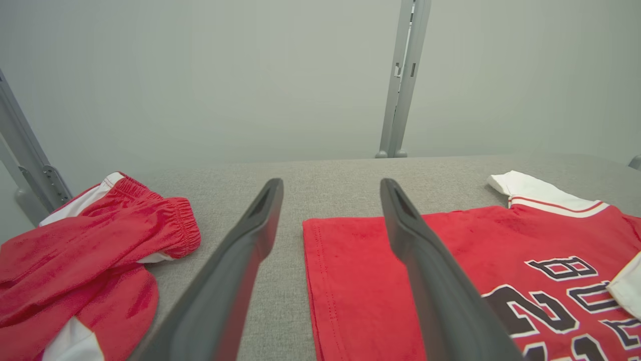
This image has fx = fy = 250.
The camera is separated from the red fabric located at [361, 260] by 24 centimeters.
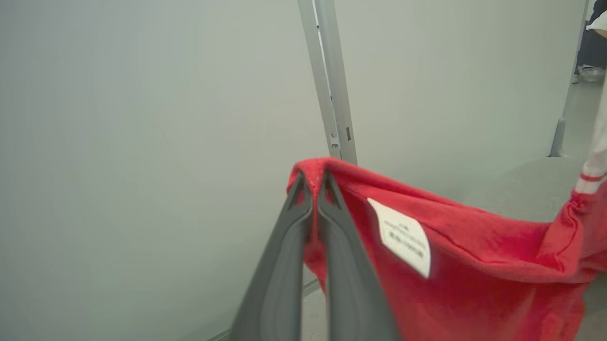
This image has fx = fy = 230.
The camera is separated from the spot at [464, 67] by 64 centimeters.
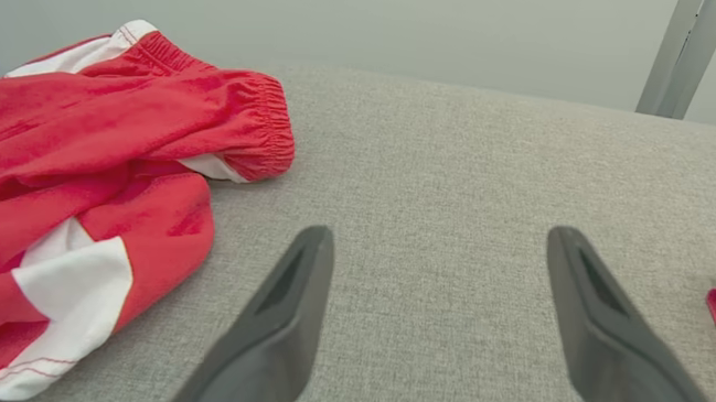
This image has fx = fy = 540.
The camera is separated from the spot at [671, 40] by 67 centimeters.
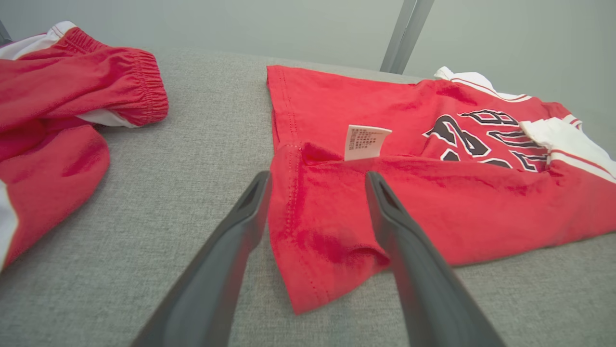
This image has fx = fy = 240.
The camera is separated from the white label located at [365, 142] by 15 centimeters.
